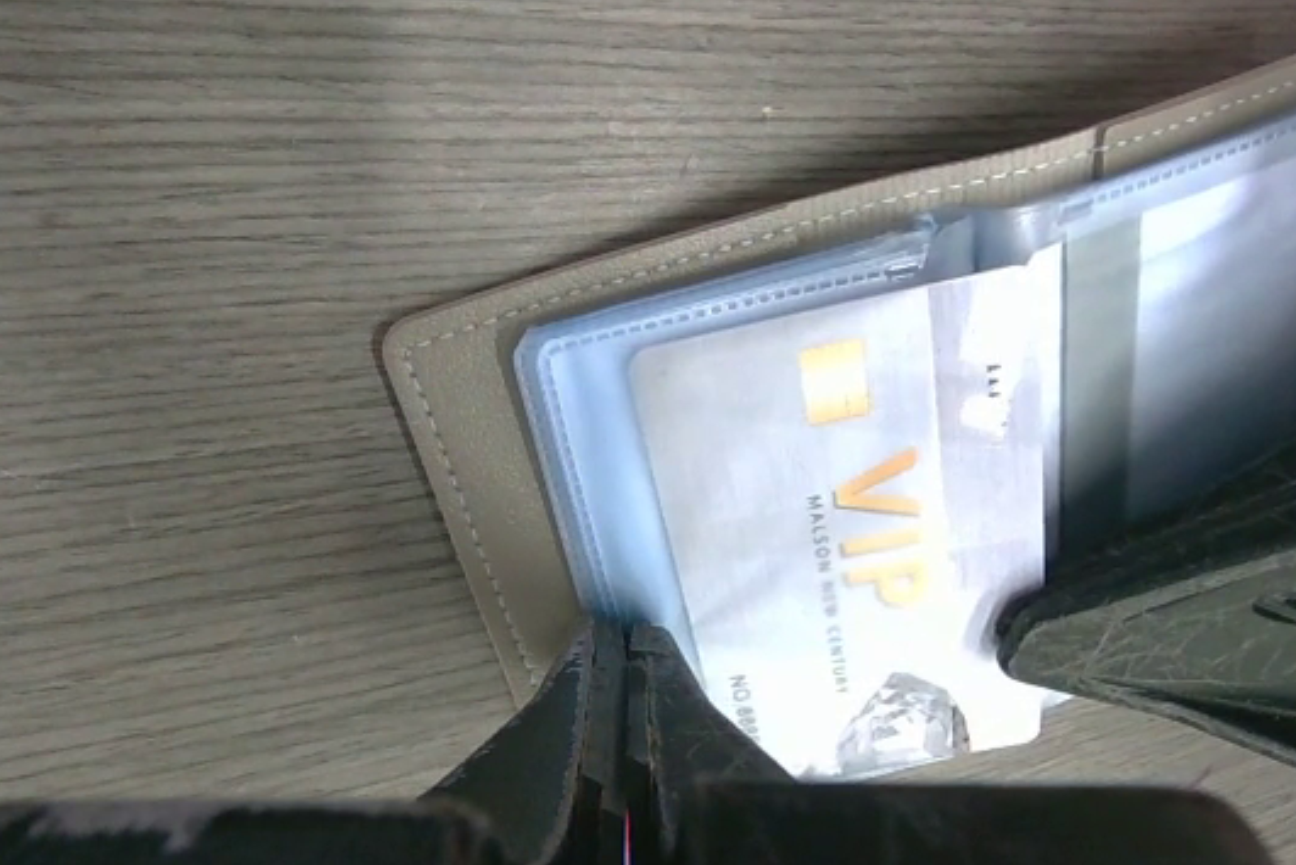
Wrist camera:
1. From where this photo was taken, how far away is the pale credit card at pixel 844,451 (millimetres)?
About 132 mm
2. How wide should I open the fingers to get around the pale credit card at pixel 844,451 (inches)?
About 2 in
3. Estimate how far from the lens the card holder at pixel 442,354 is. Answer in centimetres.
About 13 cm
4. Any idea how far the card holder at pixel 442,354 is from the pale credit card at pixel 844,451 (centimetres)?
About 6 cm
